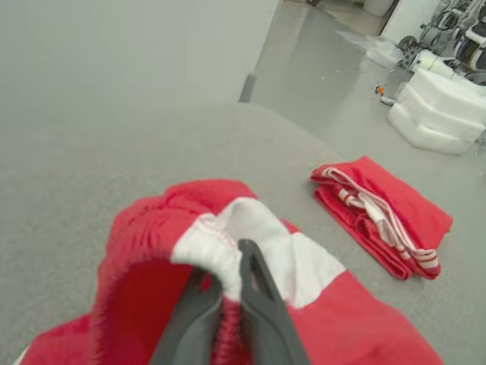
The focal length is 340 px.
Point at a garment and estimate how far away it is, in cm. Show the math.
Pixel: (393, 221)
Edge pixels: (318, 168), (437, 257)
Span in the image = sqrt((437 - 318)**2 + (257 - 168)**2) = 149 px
Physical span ~ 16.0 cm
Distance from the camera = focal length * physical span / span in the image = 340 * 16.0 / 149 = 36.5 cm
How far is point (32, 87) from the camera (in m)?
0.620
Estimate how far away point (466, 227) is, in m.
1.355
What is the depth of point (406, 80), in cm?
270.3
